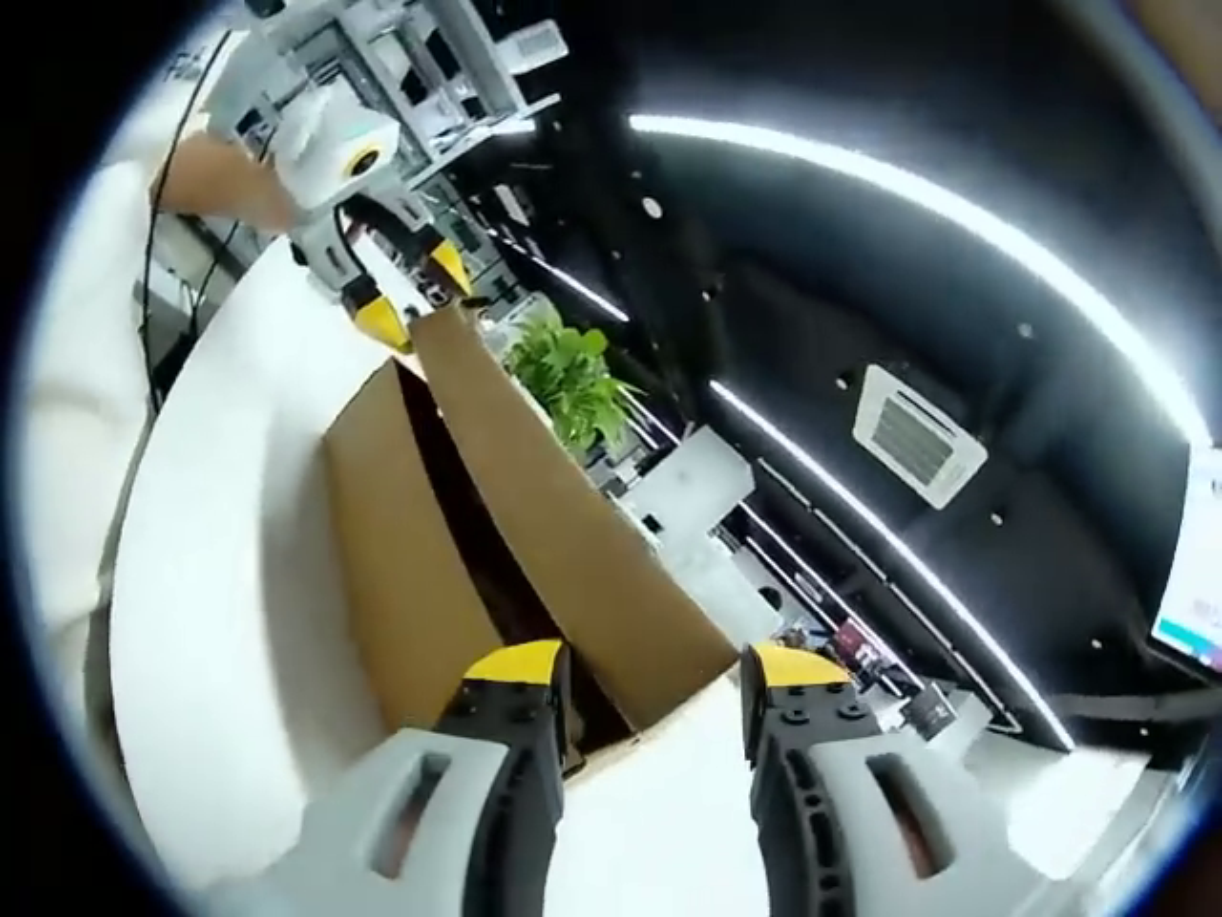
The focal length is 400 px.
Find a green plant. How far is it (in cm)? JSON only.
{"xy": [558, 362], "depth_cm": 80.6}
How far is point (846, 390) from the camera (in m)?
2.841
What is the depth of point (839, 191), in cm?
163.0
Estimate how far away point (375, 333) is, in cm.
21.2
